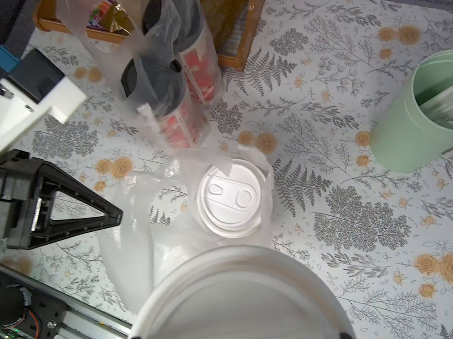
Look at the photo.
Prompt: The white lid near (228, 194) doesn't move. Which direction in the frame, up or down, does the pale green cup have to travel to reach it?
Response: down

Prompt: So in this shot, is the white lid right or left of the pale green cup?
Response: left

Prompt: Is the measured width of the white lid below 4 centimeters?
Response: No

